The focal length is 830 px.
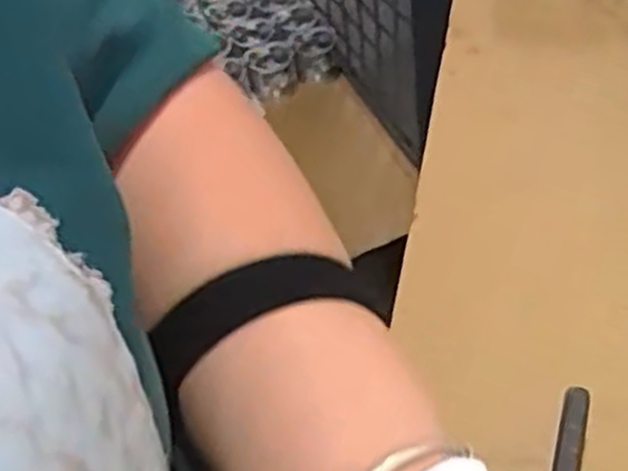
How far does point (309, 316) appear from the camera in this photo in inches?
11.27

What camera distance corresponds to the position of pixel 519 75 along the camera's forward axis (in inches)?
22.58

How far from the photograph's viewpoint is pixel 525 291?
0.443 metres

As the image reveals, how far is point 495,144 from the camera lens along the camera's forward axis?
53.3 centimetres

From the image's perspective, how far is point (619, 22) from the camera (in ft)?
1.924

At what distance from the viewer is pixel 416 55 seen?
1.416 m

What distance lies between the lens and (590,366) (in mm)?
411

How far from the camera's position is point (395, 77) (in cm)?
155.2

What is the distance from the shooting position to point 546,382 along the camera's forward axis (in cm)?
41.0
